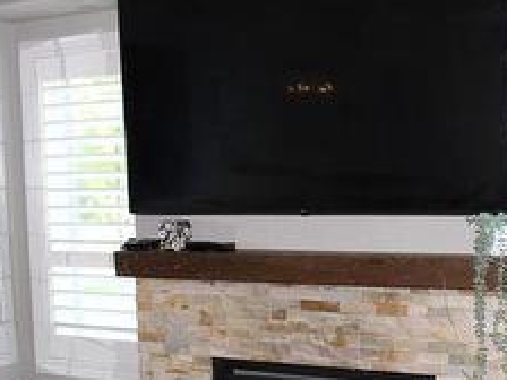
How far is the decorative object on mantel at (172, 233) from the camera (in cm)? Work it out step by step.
Edges: (157, 235), (191, 235)
Physical size ≈ 14.0 cm
Size in pixels = 191 - 157 = 34 px
Focal length ≈ 940 px
Depth = focal length · physical size / size in pixels = 940 · 14.0 / 34 = 387.1 cm
